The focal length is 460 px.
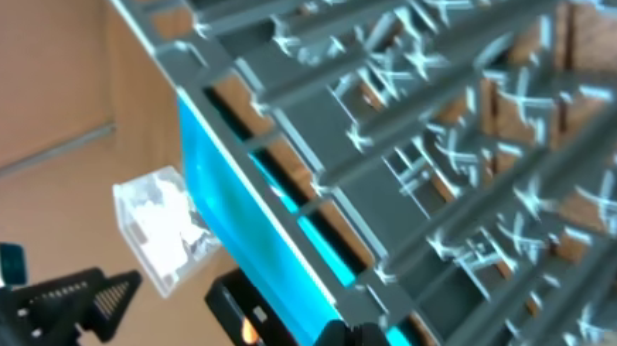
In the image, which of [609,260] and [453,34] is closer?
[453,34]

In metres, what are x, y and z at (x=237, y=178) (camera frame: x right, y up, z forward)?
(-0.088, -0.007, 0.589)

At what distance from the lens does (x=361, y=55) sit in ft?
0.86

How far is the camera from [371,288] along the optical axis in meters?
0.27

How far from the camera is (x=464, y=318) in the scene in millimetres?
281

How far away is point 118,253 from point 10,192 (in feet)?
0.86

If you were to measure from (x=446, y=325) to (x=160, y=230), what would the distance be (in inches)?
27.06

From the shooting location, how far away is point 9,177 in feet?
3.53

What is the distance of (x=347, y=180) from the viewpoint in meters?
0.23

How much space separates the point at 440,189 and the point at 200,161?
1.470 ft

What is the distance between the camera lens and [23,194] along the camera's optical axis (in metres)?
1.07

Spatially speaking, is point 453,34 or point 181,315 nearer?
point 453,34

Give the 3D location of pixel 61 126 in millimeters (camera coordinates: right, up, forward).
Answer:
(-513, 98, 1011)

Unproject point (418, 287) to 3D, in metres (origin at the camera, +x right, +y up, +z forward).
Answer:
(0.068, -0.071, 0.278)

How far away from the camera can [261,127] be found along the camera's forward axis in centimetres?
46.4

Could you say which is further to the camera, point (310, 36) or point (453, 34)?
point (310, 36)

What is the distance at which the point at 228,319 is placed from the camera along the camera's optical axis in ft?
2.93

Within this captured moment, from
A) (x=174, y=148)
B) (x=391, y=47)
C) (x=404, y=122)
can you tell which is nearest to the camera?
(x=404, y=122)

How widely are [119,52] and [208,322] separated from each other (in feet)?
2.09

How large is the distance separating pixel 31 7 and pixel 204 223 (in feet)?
1.29

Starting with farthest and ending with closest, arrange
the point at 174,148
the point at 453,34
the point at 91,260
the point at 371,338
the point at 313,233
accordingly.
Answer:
the point at 91,260 > the point at 174,148 > the point at 313,233 > the point at 453,34 > the point at 371,338

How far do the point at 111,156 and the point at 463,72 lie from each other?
1.08m

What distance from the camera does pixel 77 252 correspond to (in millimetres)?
1060
